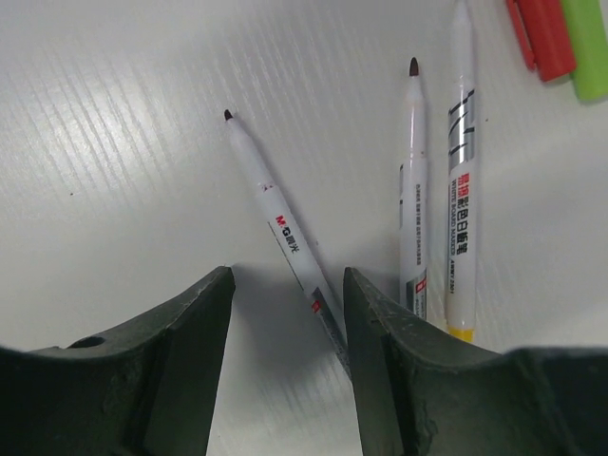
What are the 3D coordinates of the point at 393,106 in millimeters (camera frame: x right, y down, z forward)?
(34, -46, 139)

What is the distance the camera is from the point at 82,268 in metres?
0.151

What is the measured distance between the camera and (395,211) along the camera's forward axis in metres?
0.146

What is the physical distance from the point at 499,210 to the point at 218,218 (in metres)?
0.110

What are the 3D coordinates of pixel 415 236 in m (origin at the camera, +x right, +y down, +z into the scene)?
(0.043, 0.002, 0.141)

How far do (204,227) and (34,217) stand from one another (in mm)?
69

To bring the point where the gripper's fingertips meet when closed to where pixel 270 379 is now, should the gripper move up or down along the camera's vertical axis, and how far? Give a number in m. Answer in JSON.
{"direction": "down", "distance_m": 0.045}

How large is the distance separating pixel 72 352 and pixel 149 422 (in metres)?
0.020

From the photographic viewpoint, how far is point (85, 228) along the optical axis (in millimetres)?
149

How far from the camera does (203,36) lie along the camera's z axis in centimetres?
13.7

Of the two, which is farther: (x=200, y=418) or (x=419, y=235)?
(x=419, y=235)

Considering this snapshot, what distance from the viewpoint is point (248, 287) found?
0.496 feet

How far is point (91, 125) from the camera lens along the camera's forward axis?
0.142 metres

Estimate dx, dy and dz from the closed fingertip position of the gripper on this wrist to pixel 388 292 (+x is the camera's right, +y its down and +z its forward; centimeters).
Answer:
(3.3, 0.6, 0.1)

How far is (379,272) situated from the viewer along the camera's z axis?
0.490 ft

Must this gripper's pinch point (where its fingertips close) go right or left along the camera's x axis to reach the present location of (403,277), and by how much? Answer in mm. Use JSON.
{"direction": "right", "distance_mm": 38}

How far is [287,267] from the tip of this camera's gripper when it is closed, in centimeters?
0.8

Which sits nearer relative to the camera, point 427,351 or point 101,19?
point 427,351

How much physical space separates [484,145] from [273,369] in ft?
0.405

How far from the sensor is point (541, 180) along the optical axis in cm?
14.3

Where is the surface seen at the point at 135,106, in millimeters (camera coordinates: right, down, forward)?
(-64, -47, 141)

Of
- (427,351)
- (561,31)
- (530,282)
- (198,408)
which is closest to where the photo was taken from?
(427,351)

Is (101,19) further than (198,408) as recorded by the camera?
Yes

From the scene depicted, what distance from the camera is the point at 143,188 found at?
146 mm

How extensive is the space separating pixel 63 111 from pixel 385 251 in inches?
5.36

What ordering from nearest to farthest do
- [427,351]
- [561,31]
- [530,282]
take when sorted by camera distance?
[427,351]
[561,31]
[530,282]

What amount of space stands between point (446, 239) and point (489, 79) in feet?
0.203
